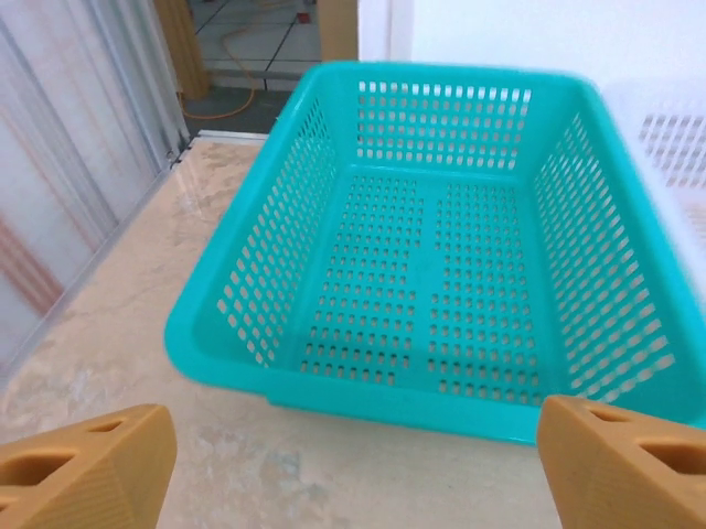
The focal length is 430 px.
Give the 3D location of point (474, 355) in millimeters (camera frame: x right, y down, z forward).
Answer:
(91, 68, 311)

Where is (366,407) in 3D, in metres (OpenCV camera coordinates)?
(0.008, 0.062, 0.182)

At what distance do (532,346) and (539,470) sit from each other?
8.7 centimetres

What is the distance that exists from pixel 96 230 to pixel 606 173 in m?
0.49

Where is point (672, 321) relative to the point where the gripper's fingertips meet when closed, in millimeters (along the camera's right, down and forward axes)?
(162, -4, 120)

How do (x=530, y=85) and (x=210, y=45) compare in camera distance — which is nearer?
(x=530, y=85)

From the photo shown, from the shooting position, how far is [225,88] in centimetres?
239.0

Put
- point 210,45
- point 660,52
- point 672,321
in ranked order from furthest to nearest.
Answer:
point 210,45
point 660,52
point 672,321

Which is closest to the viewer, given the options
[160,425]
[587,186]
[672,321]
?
[160,425]

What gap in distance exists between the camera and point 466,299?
34.6cm

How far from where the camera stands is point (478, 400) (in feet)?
0.59

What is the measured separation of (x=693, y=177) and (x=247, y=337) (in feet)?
1.44

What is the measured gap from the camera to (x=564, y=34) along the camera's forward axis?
1.519 ft

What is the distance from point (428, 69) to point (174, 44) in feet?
6.86

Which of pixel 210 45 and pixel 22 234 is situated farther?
pixel 210 45

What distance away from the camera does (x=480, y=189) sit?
0.44 meters

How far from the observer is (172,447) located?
9.5 centimetres

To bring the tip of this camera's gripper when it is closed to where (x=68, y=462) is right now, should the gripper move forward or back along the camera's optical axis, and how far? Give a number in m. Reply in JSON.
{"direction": "back", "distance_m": 0.025}

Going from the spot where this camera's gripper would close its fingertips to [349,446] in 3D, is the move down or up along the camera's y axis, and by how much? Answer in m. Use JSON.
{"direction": "down", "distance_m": 0.084}

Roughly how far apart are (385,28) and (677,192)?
355mm

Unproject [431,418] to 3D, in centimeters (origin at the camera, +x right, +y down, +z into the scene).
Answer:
(3.5, 6.5, 17.9)

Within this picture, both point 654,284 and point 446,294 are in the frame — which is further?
point 446,294

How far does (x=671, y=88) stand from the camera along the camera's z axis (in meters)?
0.38

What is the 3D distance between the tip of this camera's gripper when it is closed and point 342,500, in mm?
191

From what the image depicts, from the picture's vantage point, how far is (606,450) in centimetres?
7.0

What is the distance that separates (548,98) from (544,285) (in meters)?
0.18

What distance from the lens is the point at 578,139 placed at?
1.179 ft
